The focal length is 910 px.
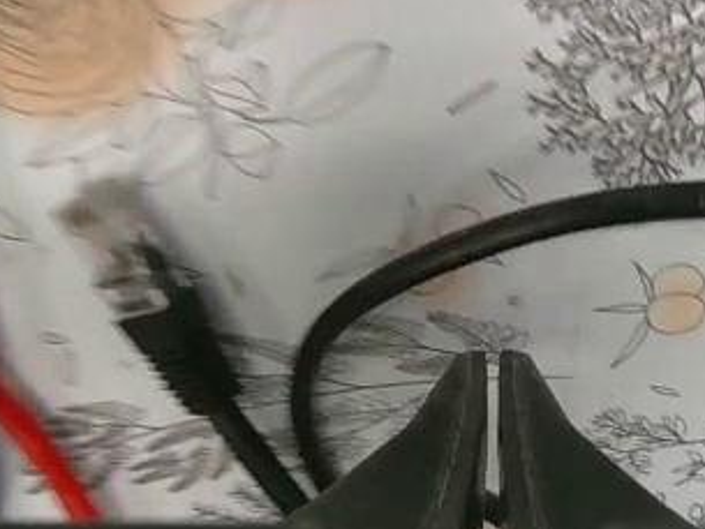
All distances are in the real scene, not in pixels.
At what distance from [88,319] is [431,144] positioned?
0.238 feet

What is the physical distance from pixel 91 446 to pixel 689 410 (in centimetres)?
11.9

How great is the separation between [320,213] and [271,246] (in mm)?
11

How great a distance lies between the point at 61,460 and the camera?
0.631 feet

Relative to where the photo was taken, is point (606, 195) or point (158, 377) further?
point (158, 377)

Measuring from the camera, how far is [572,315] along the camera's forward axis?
0.538 feet

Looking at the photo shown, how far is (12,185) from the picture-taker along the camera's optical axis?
16.6cm

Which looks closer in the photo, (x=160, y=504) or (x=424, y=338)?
(x=424, y=338)

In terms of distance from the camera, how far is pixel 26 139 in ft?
0.529

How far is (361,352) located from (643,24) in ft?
0.257

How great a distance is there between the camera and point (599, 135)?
0.148 m

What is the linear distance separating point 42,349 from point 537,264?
94mm

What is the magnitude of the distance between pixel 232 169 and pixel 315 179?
14mm

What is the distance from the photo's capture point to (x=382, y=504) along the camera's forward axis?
8.7 centimetres

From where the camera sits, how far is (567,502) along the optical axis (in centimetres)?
8.5

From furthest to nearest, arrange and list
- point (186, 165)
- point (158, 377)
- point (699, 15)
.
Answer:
1. point (158, 377)
2. point (186, 165)
3. point (699, 15)

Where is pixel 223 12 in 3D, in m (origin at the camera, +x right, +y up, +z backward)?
(-0.020, 0.039, -0.147)

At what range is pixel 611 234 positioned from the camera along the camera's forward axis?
0.510ft

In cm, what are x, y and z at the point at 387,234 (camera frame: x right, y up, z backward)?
(0.6, 0.5, -16.1)

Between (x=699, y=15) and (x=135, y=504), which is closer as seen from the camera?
(x=699, y=15)

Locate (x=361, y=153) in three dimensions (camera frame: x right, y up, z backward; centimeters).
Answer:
(0.2, 1.9, -15.5)

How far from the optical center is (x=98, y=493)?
19.7 centimetres

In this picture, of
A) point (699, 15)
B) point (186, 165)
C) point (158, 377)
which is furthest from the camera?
point (158, 377)
